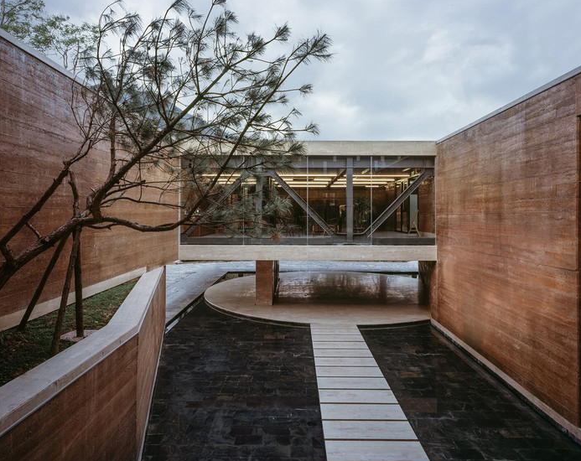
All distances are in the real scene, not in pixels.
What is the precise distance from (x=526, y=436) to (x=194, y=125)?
651cm

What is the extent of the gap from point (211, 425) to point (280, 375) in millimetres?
1826

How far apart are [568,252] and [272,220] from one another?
4.49 metres

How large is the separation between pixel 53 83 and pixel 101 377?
16.5 feet

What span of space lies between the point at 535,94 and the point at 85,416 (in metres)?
7.84

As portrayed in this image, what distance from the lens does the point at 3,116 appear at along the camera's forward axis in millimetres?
4609

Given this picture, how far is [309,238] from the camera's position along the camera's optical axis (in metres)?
9.75

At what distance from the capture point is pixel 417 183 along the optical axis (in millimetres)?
9873

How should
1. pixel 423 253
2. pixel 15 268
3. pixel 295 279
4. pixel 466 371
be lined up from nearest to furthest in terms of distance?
pixel 15 268
pixel 466 371
pixel 423 253
pixel 295 279

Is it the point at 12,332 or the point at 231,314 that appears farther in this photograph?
the point at 231,314

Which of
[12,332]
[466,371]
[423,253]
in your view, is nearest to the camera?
[12,332]

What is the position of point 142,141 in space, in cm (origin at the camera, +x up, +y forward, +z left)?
(125, 449, 207)

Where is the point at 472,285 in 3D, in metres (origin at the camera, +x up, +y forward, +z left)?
(-1.28, 7.57, -4.23)

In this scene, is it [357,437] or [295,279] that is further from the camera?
[295,279]

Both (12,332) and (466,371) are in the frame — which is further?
(466,371)

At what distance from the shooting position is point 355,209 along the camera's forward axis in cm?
987

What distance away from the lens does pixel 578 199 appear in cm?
469

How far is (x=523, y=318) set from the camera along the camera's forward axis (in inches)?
226

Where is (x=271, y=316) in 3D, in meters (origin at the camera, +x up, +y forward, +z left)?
(-2.65, 9.91, 0.60)

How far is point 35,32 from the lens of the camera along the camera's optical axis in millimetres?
11007

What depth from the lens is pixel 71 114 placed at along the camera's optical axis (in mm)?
5992

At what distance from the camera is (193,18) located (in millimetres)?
3667

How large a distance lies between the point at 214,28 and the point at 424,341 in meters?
8.18
